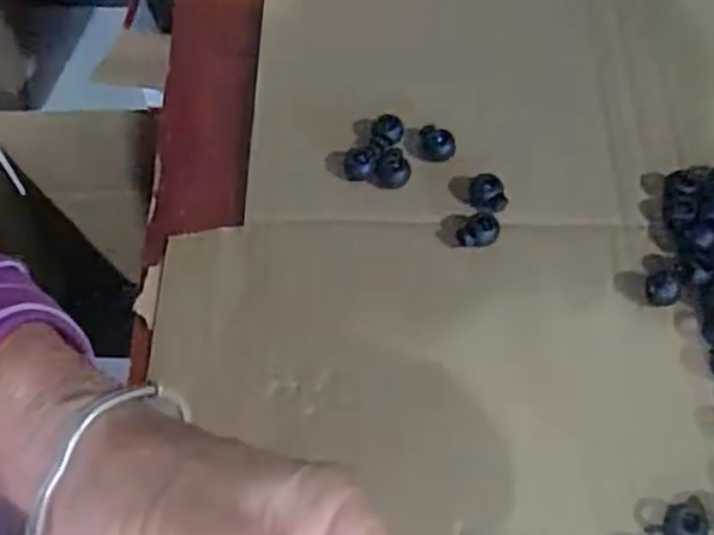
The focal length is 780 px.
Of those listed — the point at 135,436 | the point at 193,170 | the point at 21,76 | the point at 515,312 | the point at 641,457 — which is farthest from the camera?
the point at 21,76

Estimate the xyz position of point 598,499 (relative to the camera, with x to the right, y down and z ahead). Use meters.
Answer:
(0.096, 0.092, 0.306)

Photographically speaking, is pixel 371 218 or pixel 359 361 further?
pixel 371 218

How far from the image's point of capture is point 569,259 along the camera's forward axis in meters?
0.362

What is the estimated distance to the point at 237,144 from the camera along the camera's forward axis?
40.6 centimetres

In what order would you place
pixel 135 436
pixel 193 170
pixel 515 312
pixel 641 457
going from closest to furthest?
pixel 135 436, pixel 641 457, pixel 515 312, pixel 193 170

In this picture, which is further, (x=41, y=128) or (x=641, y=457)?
(x=41, y=128)

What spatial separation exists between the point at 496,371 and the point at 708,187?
138 mm

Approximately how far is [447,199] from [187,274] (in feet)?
0.419

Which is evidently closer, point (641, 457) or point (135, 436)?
point (135, 436)

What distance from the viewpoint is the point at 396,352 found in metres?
0.337

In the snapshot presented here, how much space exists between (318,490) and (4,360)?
10.5 cm

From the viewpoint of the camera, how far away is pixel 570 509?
0.304 m

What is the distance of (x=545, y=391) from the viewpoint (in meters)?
0.330

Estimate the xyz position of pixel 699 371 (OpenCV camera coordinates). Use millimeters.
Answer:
(146, 44, 332)

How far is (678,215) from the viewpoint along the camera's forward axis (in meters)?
0.366

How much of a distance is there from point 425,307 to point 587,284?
0.075 meters

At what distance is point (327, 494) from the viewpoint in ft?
0.672

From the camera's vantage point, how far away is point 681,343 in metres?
0.338

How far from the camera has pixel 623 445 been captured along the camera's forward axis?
0.316 metres

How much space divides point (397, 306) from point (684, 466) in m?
0.137

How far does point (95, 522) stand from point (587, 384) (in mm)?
214

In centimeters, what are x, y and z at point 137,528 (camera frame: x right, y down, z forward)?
(-5.2, 6.2, 18.4)
